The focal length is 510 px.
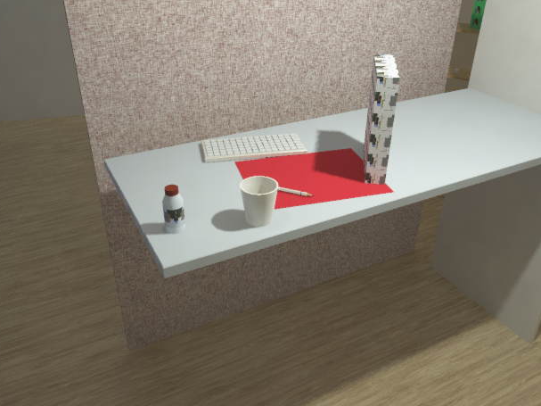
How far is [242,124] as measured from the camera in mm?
1808

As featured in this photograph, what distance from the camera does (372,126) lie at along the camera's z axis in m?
1.274

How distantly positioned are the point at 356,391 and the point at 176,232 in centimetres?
111.2

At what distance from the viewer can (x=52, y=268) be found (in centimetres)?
249.8

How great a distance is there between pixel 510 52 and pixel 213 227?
4.475 ft

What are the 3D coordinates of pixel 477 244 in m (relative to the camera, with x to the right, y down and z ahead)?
(0.905, 0.183, 2.225)

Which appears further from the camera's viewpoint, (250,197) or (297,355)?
(297,355)

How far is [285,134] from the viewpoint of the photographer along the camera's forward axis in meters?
1.593

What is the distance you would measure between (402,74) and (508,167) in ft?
2.431

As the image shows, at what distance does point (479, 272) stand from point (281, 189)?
1.343 metres

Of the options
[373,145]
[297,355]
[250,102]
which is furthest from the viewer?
[297,355]

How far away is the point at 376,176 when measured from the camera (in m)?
1.343

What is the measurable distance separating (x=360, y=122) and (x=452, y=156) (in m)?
0.348

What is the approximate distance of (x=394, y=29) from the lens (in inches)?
75.85

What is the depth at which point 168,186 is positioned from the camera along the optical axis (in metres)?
1.119

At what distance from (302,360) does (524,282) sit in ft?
3.100

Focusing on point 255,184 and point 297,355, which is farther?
point 297,355

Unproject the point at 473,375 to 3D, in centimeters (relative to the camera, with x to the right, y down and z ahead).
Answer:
(78.2, 66.2, 196.1)

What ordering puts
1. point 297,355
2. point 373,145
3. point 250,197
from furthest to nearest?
1. point 297,355
2. point 373,145
3. point 250,197

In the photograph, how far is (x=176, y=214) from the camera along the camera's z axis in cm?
112.7

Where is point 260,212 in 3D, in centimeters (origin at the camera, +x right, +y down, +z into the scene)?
(-2.2, 2.2, 115.1)

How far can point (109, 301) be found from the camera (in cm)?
230.0

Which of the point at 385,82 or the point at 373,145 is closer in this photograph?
the point at 385,82
